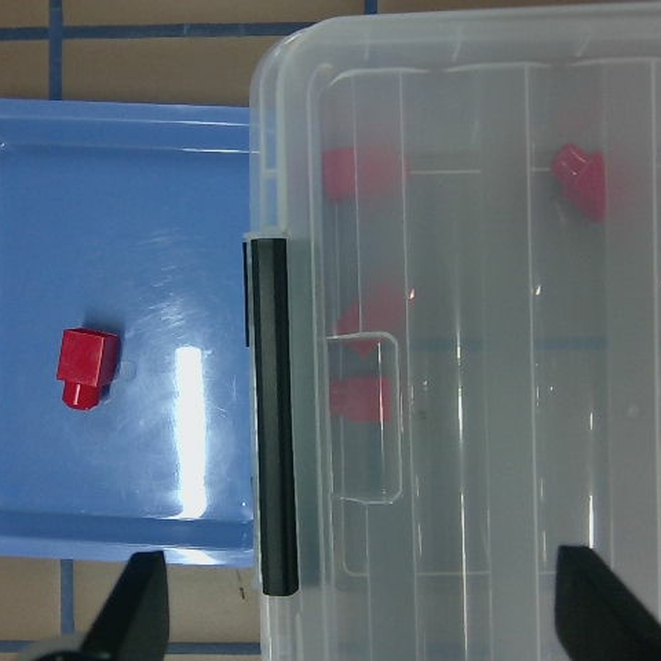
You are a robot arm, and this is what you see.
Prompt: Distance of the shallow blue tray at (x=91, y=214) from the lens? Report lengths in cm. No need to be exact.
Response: 49 centimeters.

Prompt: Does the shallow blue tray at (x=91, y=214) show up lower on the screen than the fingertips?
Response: No.

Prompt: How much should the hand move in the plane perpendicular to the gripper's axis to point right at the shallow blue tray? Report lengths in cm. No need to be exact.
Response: 18 centimeters to the left / 11 centimeters up.

